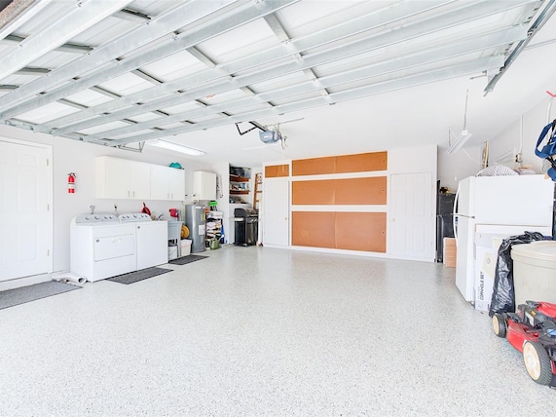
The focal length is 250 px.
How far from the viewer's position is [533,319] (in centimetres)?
197

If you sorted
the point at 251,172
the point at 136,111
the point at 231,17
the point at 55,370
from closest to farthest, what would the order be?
1. the point at 231,17
2. the point at 55,370
3. the point at 136,111
4. the point at 251,172

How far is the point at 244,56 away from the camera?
207 centimetres

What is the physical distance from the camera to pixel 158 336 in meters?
2.40

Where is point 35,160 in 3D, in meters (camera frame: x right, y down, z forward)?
(-4.14, -0.82, 4.13)

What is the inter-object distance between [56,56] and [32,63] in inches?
11.1

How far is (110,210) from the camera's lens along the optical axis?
5.21 m

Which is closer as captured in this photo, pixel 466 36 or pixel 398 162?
pixel 466 36

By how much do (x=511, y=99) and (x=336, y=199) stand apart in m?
3.96

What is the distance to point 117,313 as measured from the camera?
2918 mm

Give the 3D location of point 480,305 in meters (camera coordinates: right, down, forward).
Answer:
(2.44, 1.17, 3.05)

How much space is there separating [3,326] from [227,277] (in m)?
2.76

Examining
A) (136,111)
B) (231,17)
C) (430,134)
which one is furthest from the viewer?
(430,134)

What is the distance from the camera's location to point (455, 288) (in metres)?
3.86

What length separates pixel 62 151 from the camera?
446 cm

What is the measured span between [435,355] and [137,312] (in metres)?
3.15

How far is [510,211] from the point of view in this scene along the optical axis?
3.02 m

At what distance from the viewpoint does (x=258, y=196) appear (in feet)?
28.7

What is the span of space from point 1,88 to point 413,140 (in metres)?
6.32

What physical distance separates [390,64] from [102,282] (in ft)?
16.6

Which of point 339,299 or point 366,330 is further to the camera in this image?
point 339,299

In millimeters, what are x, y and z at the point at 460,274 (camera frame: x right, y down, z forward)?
(2648, 960, 3672)
